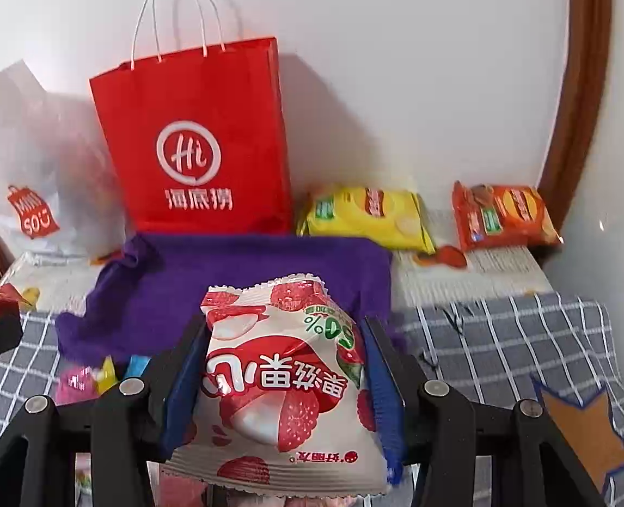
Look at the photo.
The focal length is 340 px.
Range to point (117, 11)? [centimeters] About 32.1 centimeters.
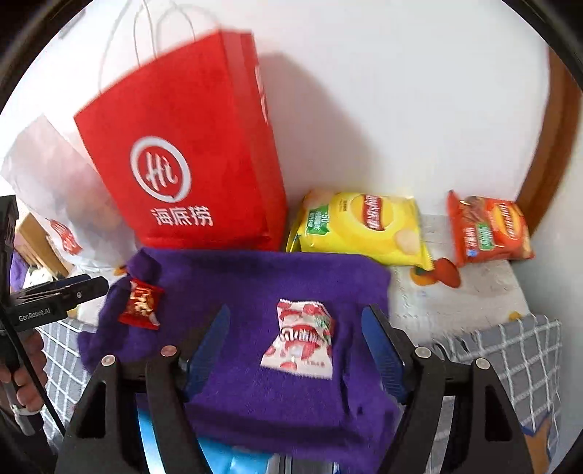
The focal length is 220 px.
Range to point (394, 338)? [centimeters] About 7.7 centimeters.
